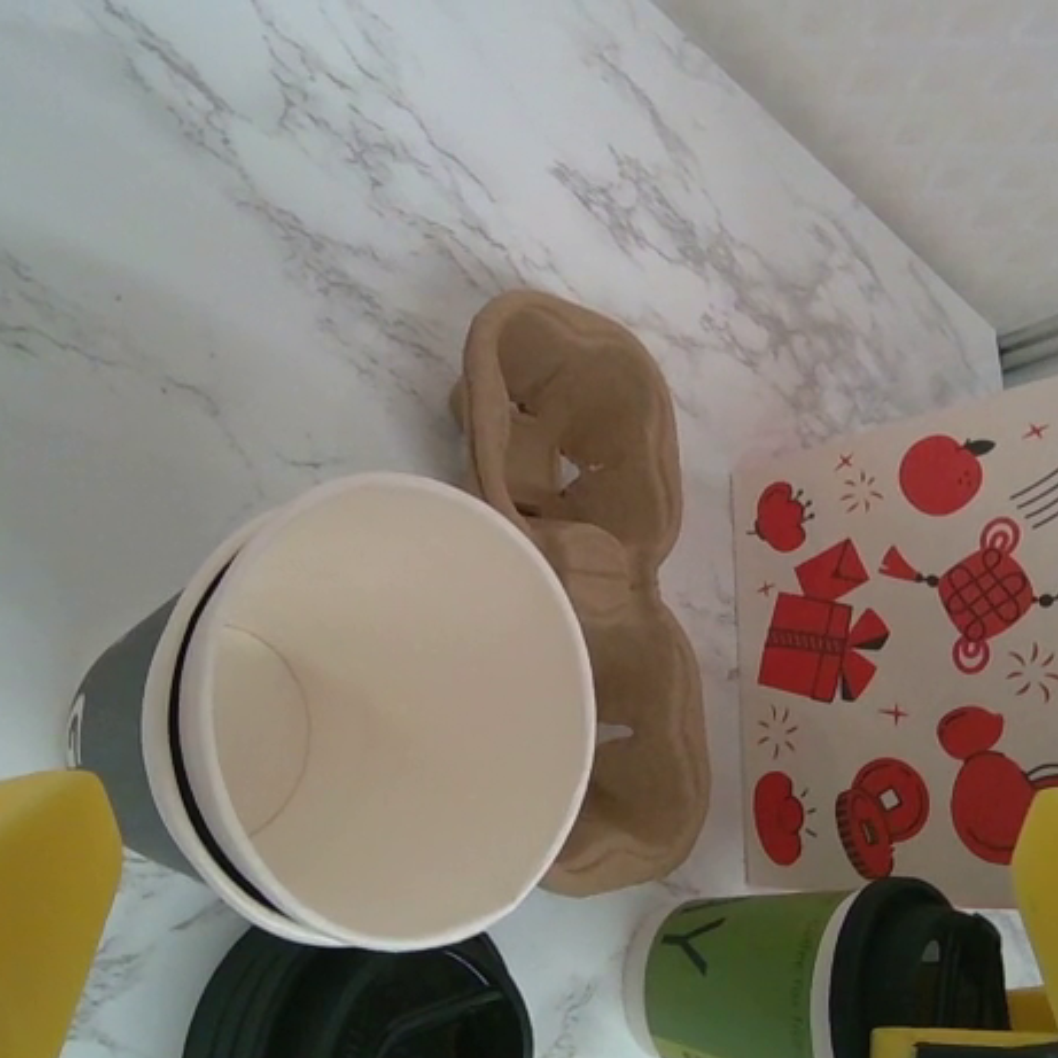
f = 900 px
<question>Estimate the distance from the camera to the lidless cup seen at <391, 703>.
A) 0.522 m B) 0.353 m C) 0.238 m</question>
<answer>C)</answer>
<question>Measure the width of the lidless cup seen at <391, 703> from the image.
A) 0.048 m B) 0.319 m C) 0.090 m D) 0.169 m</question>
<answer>C)</answer>
